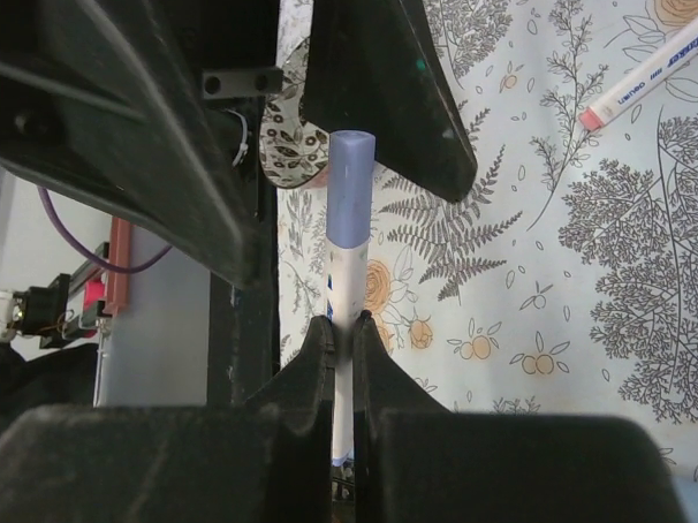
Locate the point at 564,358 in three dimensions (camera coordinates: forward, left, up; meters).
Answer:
(0.217, -0.105, -0.047)

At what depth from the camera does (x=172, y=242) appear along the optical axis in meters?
0.099

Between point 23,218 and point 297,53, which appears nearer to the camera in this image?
point 297,53

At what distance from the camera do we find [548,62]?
0.819 feet

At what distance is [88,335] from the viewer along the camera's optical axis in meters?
0.921

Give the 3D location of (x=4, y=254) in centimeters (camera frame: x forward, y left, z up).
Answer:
(182.7, 140.1, 3.1)

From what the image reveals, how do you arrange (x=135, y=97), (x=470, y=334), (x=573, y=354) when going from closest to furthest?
1. (x=135, y=97)
2. (x=573, y=354)
3. (x=470, y=334)

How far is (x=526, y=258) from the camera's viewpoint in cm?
24.0

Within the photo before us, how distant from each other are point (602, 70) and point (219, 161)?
0.224 m

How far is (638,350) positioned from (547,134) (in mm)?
120

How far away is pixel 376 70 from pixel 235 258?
82 mm

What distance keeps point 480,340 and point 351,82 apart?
165 mm

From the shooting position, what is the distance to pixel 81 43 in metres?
0.094

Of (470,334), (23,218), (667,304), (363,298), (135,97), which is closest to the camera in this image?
(135,97)

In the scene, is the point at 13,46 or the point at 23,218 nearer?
the point at 13,46

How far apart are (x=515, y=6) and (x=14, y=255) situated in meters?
2.153

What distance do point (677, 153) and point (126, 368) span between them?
0.727 m

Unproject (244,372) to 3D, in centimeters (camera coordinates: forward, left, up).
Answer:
(42.9, 9.9, -10.6)

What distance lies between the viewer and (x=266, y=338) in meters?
0.412

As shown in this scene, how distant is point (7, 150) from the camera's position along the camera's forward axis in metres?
0.109

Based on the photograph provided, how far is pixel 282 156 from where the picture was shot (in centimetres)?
36.4

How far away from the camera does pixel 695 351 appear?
180mm
